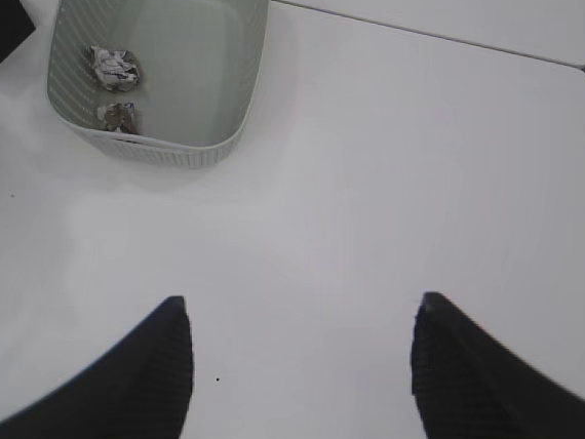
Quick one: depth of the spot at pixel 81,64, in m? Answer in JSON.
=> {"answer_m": 0.430}
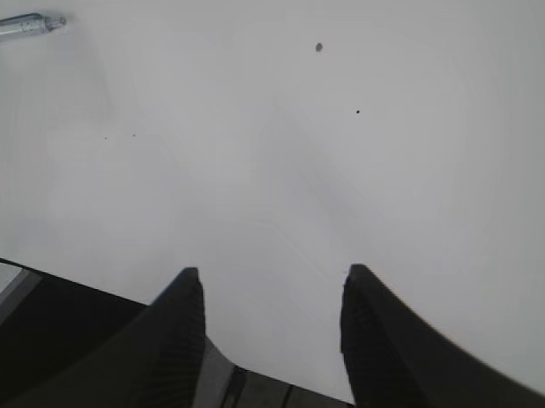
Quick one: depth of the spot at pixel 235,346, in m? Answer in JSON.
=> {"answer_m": 0.353}
